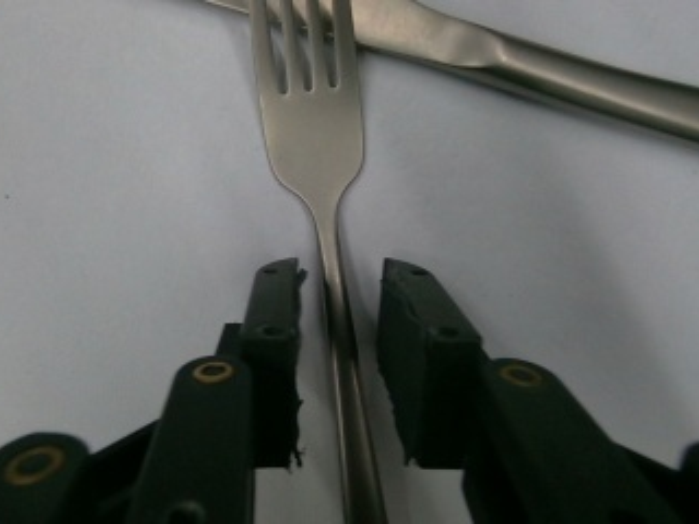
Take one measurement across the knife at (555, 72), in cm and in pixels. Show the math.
Physical size ≈ 1.1 cm
Edges: (547, 102), (561, 53)
Size in the image = √((561 - 547)² + (102 - 53)²) = 51 px
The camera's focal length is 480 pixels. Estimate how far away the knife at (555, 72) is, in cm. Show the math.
Distance from the camera = focal length · physical size / size in the image = 480 · 1.1 / 51 = 10.4 cm
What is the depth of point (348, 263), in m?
0.10
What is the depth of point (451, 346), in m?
0.07
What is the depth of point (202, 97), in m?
0.11
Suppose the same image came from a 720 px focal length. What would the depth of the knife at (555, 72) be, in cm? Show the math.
Distance from the camera = focal length · physical size / size in the image = 720 · 1.1 / 51 = 15.5 cm
